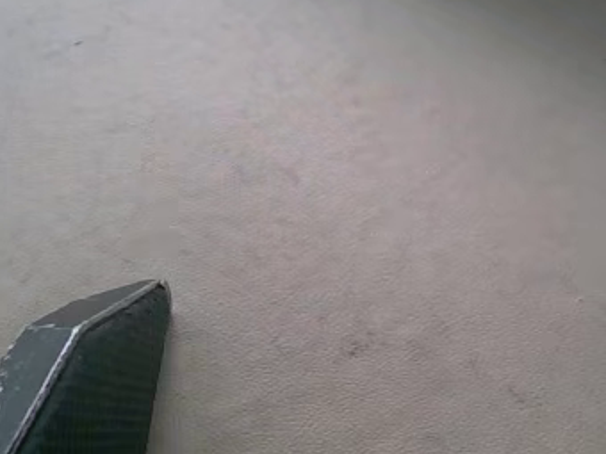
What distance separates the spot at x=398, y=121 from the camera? 14.0 cm
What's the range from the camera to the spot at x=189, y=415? 9.8 cm
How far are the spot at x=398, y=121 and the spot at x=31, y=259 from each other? 7.2 cm
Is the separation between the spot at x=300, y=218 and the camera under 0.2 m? yes
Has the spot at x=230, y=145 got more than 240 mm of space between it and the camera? no
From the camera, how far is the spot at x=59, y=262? 11.3 cm
